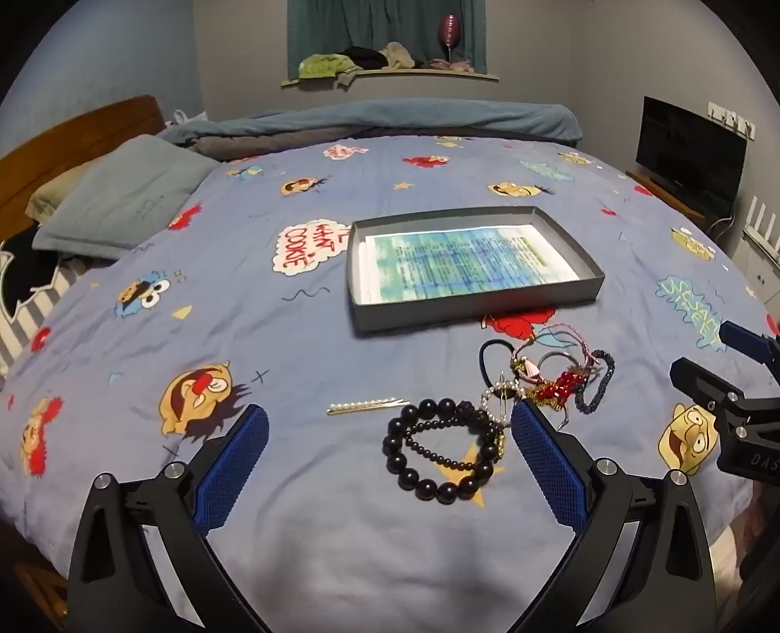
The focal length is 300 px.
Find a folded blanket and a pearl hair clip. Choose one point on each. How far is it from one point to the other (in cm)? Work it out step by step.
Folded blanket: at (390, 122), depth ≈ 98.2 cm
Pearl hair clip: at (366, 405), depth ≈ 24.3 cm
Difference across the image ≈ 84.3 cm
Depth difference = 98.2 − 24.3 = 73.9 cm
Total distance = √(difference across the image² + depth difference²) = √(84.3² + 73.9²) = 112.1 cm
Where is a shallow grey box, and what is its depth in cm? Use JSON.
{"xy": [468, 302], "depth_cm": 28.9}
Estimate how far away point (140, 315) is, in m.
0.338
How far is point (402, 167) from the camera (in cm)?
69.9
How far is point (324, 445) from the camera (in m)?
0.216
